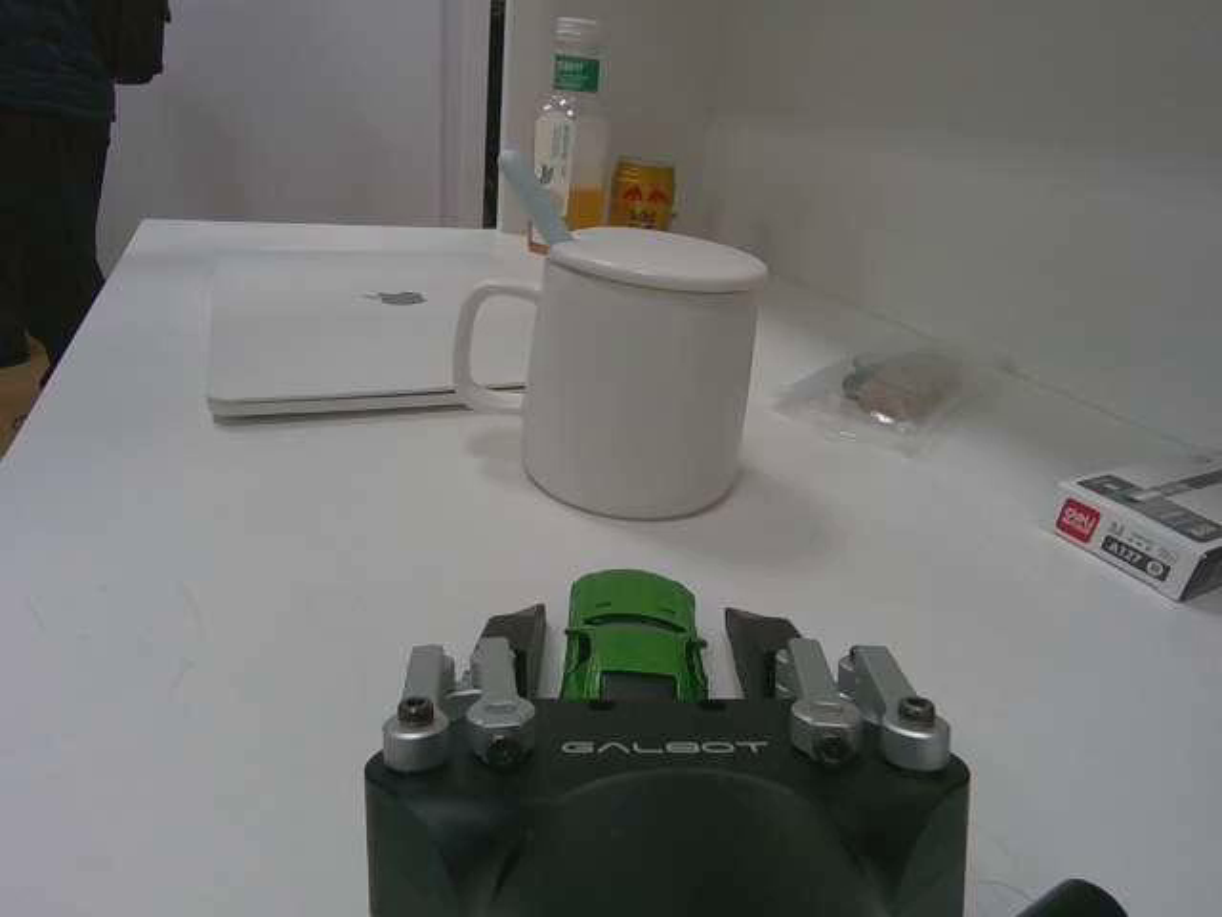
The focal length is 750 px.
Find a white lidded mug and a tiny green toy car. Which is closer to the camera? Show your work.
White lidded mug: pixel (640, 373), depth ≈ 26.6 cm
Tiny green toy car: pixel (634, 637), depth ≈ 19.4 cm
Comparison: 19.4 < 26.6
Closer: tiny green toy car
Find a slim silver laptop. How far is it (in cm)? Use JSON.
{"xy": [365, 335], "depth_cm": 42.1}
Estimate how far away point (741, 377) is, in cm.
28.7
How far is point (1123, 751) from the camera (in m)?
0.205
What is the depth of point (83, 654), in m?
0.197
